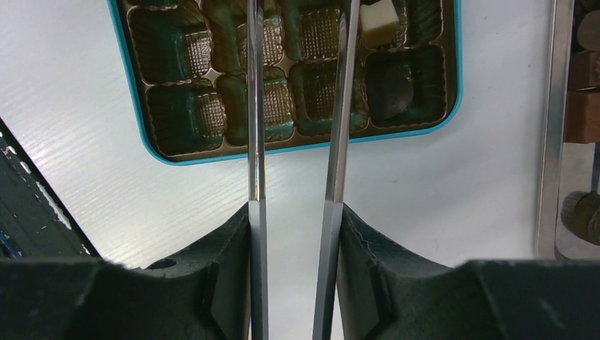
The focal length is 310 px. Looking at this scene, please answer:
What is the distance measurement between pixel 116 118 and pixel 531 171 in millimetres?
317

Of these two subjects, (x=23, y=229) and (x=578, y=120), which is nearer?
(x=578, y=120)

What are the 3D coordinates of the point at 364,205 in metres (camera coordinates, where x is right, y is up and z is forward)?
(0.051, -0.026, 0.238)

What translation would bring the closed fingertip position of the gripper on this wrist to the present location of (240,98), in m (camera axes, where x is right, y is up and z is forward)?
(-0.034, 0.061, 0.036)

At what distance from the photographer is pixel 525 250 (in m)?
0.238

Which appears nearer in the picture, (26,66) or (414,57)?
(414,57)

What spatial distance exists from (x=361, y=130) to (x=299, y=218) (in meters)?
0.099

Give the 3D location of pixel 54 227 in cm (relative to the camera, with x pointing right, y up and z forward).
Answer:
(-21.1, -4.9, 26.2)

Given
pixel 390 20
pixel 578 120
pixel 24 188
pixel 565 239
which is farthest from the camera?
pixel 24 188

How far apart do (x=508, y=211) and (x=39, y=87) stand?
1.228ft

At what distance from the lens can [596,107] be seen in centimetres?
19.6

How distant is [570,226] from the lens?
0.227 meters

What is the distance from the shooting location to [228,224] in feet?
0.355

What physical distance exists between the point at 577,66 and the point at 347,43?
0.187 metres

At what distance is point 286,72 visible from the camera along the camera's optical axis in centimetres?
18.2

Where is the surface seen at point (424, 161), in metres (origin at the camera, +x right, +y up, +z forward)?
(0.094, 0.007, 0.227)

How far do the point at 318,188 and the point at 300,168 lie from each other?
2.0 centimetres

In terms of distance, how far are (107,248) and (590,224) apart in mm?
378

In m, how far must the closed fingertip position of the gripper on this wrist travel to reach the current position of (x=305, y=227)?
0.101

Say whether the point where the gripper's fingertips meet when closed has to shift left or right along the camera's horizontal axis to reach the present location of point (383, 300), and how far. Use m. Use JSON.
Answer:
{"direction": "right", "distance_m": 0.018}

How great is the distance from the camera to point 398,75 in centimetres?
17.7

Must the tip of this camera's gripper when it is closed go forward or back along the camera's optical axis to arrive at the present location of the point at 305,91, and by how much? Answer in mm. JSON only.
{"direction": "forward", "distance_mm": 35}

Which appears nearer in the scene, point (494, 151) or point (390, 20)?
point (390, 20)

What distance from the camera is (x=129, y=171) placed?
0.246 meters

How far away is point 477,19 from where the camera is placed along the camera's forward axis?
0.665 feet

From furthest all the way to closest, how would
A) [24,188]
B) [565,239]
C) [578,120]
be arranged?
[24,188] → [565,239] → [578,120]

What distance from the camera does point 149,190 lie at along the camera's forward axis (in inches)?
9.81
